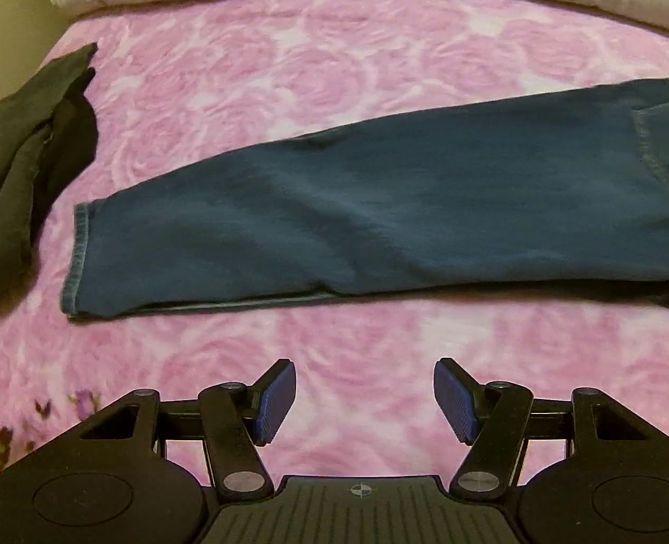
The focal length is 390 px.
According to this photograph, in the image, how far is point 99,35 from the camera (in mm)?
616

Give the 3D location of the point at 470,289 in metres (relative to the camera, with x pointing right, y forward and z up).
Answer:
(0.109, 0.306, -0.014)

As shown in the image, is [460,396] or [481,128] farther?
[481,128]

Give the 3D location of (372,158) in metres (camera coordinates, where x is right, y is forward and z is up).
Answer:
(0.035, 0.366, 0.108)

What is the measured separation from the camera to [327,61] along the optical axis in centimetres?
44.6

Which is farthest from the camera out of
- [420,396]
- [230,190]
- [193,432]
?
[230,190]

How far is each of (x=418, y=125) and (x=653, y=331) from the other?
0.288 meters

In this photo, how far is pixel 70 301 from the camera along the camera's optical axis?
1.144 feet

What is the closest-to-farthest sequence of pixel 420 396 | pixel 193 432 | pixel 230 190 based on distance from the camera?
pixel 193 432
pixel 420 396
pixel 230 190

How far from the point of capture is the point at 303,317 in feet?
1.059

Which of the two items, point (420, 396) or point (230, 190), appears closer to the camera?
point (420, 396)

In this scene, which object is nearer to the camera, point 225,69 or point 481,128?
point 481,128

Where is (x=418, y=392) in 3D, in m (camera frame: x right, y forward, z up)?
(0.060, 0.275, -0.087)

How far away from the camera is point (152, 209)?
0.391 meters

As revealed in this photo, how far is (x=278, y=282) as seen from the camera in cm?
33.4

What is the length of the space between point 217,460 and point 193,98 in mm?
511

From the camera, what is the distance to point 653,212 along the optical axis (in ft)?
0.929

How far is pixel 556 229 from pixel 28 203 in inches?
23.87

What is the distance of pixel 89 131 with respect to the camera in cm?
48.8

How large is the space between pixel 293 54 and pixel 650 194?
451mm

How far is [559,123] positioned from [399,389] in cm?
29.8

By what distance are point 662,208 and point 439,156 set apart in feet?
0.761

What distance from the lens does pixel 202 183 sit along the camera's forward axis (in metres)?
0.389
